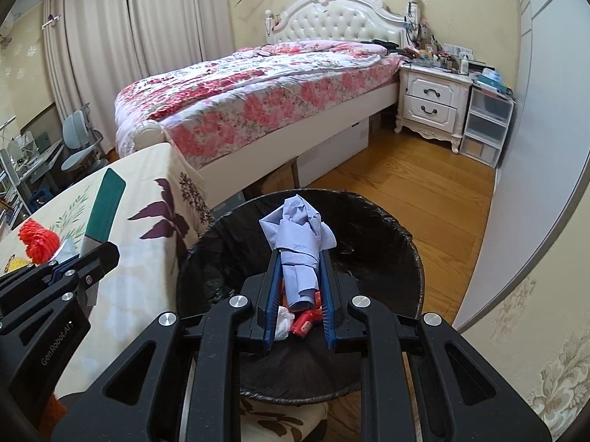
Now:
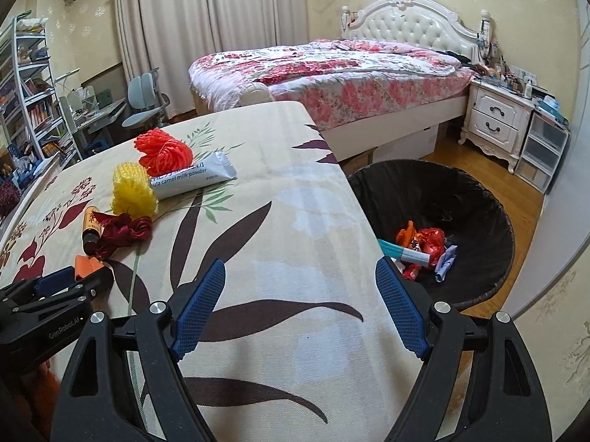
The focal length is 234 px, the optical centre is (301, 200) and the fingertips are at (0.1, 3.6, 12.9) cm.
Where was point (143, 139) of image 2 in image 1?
[22, 232]
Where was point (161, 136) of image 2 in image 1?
[30, 230]
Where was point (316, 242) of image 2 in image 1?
[118, 343]
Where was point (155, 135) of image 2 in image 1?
[27, 229]
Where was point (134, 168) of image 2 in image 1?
[17, 263]
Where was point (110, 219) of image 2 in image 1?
out of view
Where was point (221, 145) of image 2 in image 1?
[84, 221]
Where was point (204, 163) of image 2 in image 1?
[58, 255]
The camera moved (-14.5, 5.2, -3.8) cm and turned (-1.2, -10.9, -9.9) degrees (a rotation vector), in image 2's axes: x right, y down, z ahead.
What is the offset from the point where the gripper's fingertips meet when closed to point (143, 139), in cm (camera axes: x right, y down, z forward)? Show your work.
In image 1: (22, 232)
Lens distortion: too large to triangulate
Estimated depth ≈ 23.1 cm
Right of the camera ≈ -19.3 cm
Down from the camera ≈ -7.4 cm
Offset = (right, down, depth) − fingertips = (-19.3, -7.4, 23.1) − (0.1, 3.6, 12.9) = (-19.4, -11.0, 10.2) cm
Between the fingers? no
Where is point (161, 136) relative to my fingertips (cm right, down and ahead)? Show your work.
In image 1: (30, 230)
Lens distortion: large, but it mostly cancels out here
With the camera's turn undone = (30, 230) rotated by (1.2, 10.9, 9.9) degrees = (116, 185)
Parallax in y = 185 − 136 = 49 px
Pixels from centre = 185 − 200 = -15 px
Depth = (focal length × move down − pixels from centre × move ahead) / parallax = (234 × 5.2 − (-15) × (-3.8)) / 49 = (1216.8 − 57) / 49 = 1159.8 / 49 = 23.7 cm
Right of the camera ≈ -16.8 cm
Down from the camera ≈ -7.7 cm
Offset = (right, down, depth) − fingertips = (-16.8, -7.7, 23.7) − (0.1, 3.6, 12.9) = (-16.9, -11.3, 10.8) cm
Between the fingers? no
